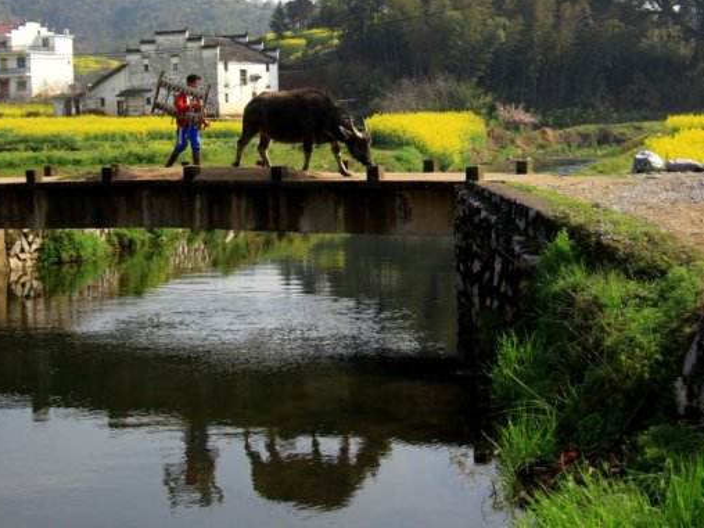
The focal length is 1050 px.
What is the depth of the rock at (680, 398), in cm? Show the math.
Edges: (679, 377), (682, 415)
True size ~ 28.4 cm
Apparent size = sqrt((682 - 679)**2 + (415 - 377)**2) = 38 px
Distance from the camera = focal length * true size / apparent size = 1050 * 28.4 / 38 = 784.7 cm
